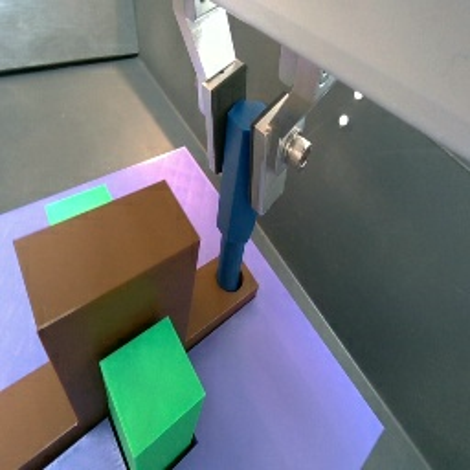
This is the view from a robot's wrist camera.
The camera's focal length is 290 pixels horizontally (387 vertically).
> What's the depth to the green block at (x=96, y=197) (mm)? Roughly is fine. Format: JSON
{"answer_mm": 149}
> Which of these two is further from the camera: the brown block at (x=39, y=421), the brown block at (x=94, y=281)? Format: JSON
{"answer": "brown block at (x=39, y=421)"}
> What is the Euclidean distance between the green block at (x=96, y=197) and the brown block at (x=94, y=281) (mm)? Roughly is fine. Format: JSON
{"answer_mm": 63}
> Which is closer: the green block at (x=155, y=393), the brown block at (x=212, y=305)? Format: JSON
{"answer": "green block"}
